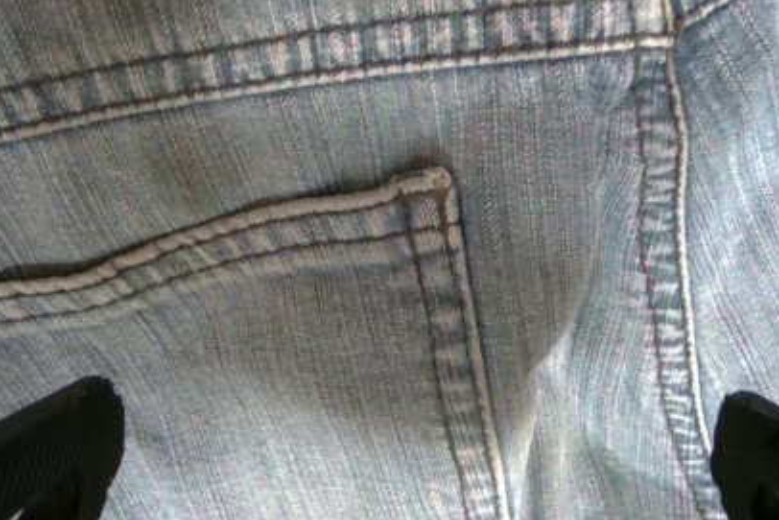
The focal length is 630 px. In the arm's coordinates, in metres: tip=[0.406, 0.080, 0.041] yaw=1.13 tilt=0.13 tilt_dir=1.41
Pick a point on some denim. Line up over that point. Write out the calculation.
Denim: at (444, 152)
Where the gripper would land: (392, 256)
Error right in the picture ≈ 0.011 m
Error up in the picture ≈ 0.024 m
Picture right, in the arm's axes = (cos(yaw), sin(yaw)) = (cos(1.13), sin(1.13)) = (0.427, 0.904)
Picture up, in the arm's axes = (-sin(yaw), cos(yaw)) = (-0.904, 0.427)
Move = error right * picture right + error up * picture up = 0.011 * (0.427, 0.904) + 0.024 * (-0.904, 0.427) = (-0.017, 0.020) m
Goal = tip + move = (0.406, 0.080) + (-0.017, 0.020) = (0.389, 0.100) m
Distance to move = sqrt((-0.017)^2 + 0.020^2) = 0.026 m
Lined up before the move (within 0.02 m)? 0.026 >= 0.02, so no
